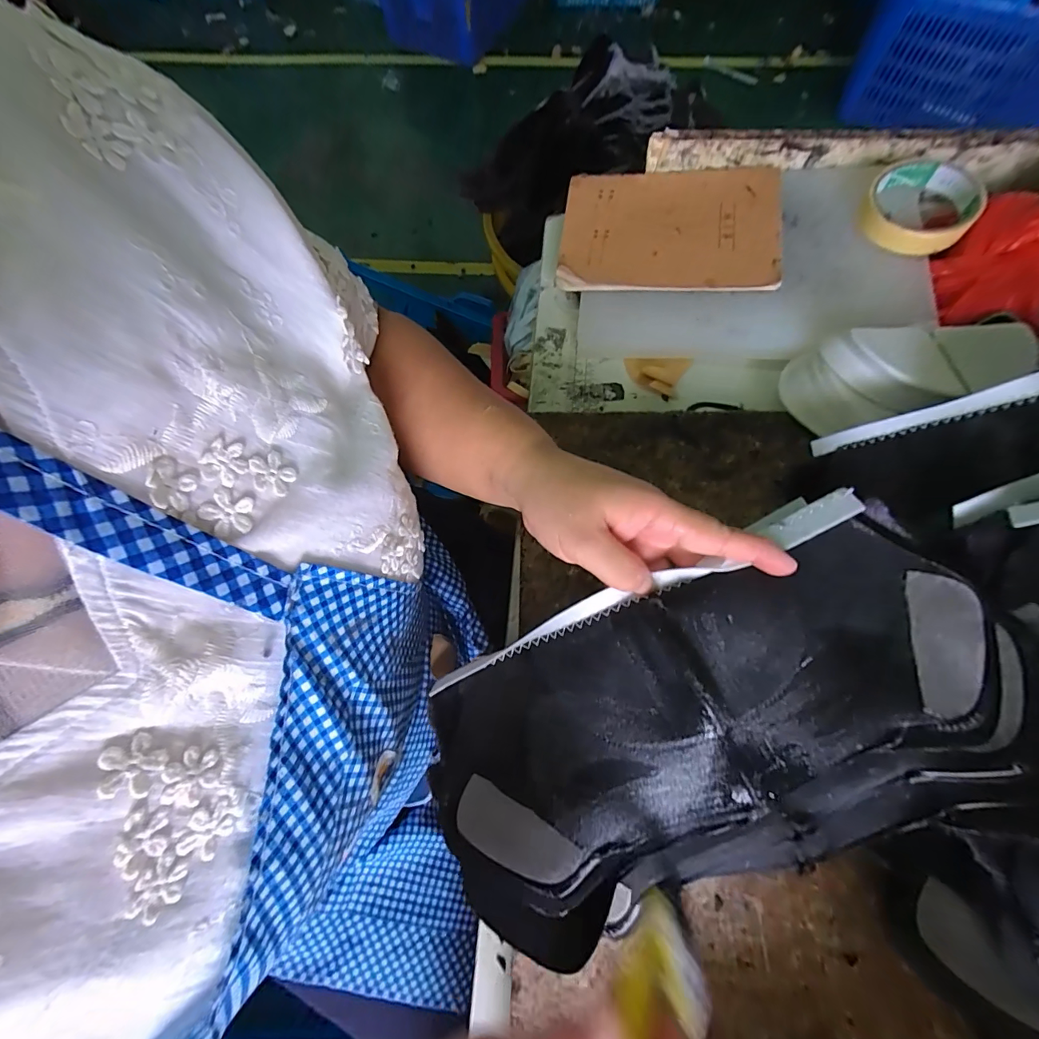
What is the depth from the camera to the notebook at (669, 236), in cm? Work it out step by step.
Edge pixels: (560, 235), (782, 231)
Physical size parallel to the image plane: about 21.1 cm
Size in the image = sqrt((782 - 560)^2 + (235 - 231)^2) = 222 px
Focal length: about 450 px
Distance from the camera = focal length * physical size / size in the image = 450 * 21.1 / 222 = 42.8 cm
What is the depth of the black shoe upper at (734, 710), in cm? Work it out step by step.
Edge pixels: (438, 815), (1035, 642)
Physical size parallel to the image plane: about 33.9 cm
Size in the image = sqrt((1035 - 438)^2 + (815 - 642)^2) = 622 px
Distance from the camera = focal length * physical size / size in the image = 450 * 33.9 / 622 = 24.5 cm
